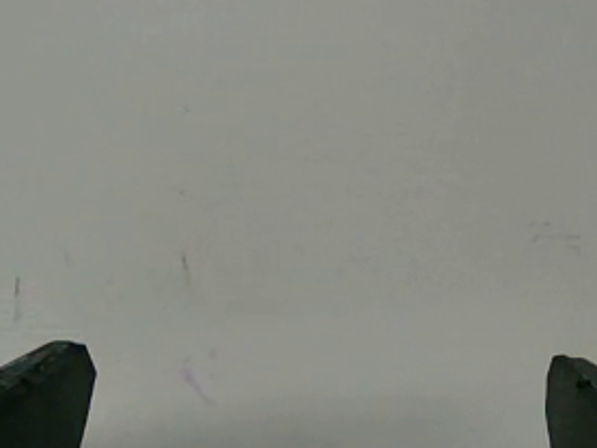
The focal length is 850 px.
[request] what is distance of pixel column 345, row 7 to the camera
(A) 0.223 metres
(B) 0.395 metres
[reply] B
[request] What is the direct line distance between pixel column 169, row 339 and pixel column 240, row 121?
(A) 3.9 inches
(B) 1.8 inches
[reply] A
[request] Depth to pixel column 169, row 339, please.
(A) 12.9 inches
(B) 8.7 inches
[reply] A
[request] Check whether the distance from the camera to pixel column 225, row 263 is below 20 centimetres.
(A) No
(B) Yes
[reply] A
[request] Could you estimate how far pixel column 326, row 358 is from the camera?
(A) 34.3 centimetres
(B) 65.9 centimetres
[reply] A
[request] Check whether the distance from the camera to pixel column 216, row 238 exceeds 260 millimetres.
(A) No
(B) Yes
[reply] B
